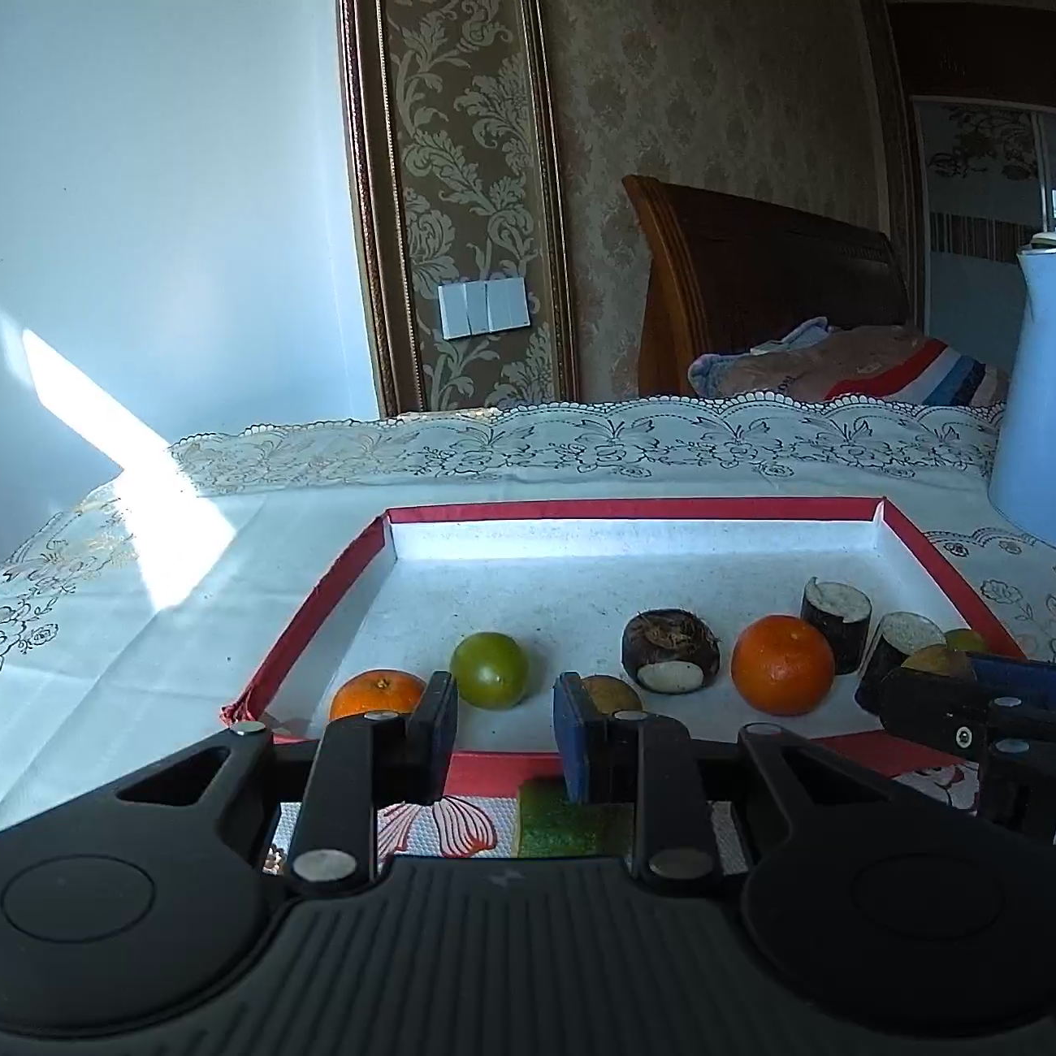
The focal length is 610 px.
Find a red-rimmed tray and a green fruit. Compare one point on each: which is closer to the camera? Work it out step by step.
Red-rimmed tray: at (634, 510), depth ≈ 35.1 cm
Green fruit: at (489, 671), depth ≈ 23.8 cm
Compare the depths: 23.8 < 35.1
Closer: green fruit
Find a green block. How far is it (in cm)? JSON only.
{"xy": [569, 821], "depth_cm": 16.8}
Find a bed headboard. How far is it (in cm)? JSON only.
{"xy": [755, 284], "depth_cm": 132.7}
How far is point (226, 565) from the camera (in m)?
0.395
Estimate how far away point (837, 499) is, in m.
0.330
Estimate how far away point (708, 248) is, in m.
1.203
